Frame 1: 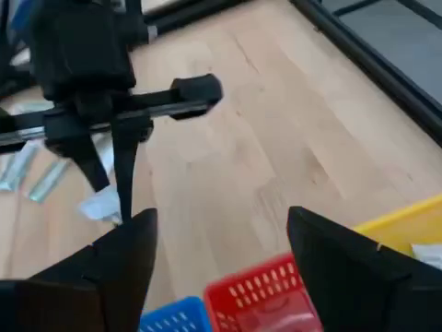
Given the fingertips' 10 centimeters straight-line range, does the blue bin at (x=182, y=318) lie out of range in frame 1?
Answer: Yes
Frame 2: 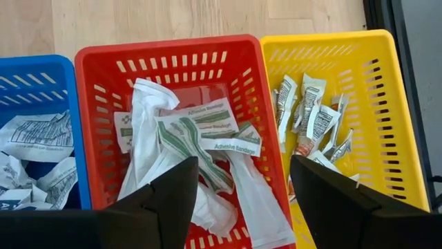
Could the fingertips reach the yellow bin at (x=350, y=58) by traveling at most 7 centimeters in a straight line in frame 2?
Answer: No
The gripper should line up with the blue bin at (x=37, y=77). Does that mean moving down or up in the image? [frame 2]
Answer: up
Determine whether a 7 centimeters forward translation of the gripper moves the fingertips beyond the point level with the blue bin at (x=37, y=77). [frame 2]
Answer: Yes
